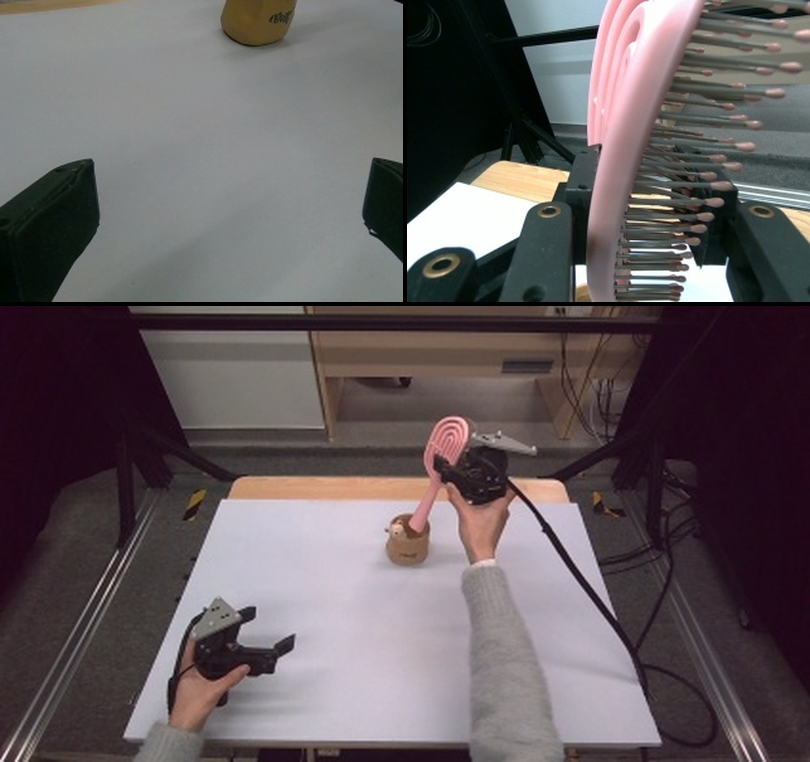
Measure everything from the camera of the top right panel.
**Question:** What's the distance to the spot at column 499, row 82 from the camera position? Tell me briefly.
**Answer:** Looks like 138.8cm.

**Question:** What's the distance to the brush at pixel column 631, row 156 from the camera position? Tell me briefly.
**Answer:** Looks like 5.8cm.

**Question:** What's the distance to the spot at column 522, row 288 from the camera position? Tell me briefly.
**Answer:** Looks like 4.9cm.

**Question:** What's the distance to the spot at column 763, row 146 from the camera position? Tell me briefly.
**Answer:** Looks like 135.7cm.

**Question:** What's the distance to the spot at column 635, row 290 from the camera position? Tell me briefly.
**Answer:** Looks like 9.1cm.

